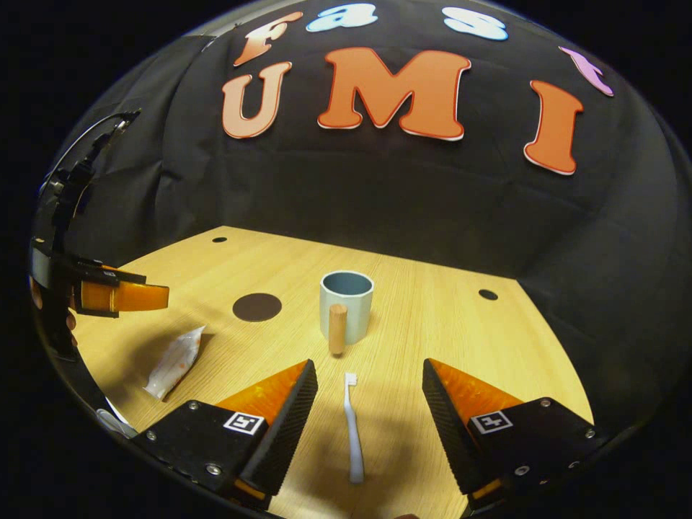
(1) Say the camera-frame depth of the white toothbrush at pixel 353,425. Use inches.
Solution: Approximately 7 inches.
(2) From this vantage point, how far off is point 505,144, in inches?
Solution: Approximately 15 inches.
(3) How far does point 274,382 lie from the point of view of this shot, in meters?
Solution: Approximately 0.11 meters.
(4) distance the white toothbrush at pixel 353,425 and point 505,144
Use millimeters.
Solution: Approximately 656 millimeters.
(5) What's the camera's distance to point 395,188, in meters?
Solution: Approximately 0.56 meters.
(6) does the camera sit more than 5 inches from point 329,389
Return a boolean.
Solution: True
